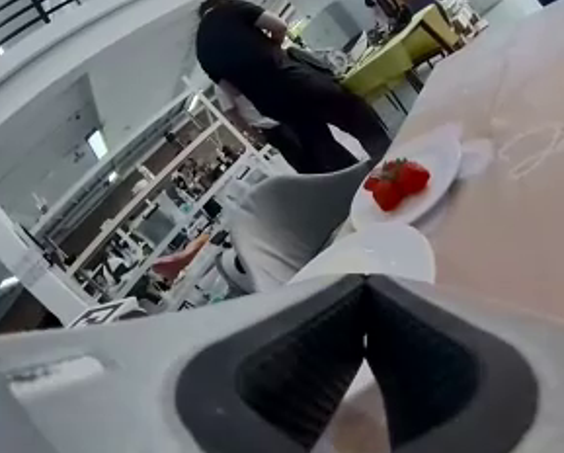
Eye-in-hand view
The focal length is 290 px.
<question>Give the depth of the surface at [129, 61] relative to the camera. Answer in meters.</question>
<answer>2.887 meters</answer>
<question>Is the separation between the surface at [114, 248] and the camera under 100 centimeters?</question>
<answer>no</answer>
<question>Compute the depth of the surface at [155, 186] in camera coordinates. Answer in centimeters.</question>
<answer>272.5 centimeters</answer>
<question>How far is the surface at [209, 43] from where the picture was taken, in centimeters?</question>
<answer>145.6 centimeters</answer>
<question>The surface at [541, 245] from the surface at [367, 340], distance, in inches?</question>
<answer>5.2 inches</answer>
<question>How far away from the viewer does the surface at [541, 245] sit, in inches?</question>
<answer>5.7 inches</answer>
